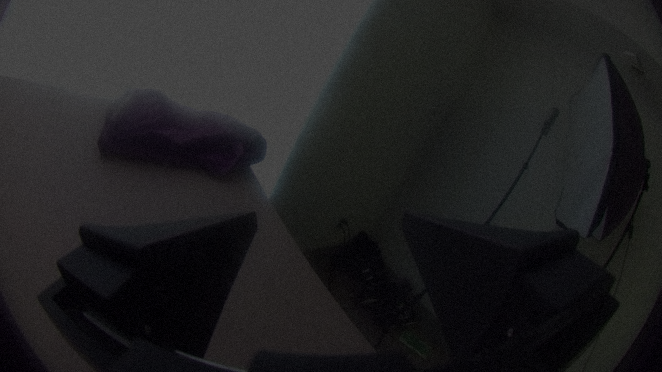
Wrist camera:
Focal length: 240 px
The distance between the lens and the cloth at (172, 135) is 28.3 centimeters.
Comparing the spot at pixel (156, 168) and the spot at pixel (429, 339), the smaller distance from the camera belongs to the spot at pixel (156, 168).
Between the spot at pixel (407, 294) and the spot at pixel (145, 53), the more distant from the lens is the spot at pixel (407, 294).
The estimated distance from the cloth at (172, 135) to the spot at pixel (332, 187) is 89.1 centimeters.
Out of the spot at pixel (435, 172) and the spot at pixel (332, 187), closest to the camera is the spot at pixel (332, 187).
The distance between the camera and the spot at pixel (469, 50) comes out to 114.4 centimeters.
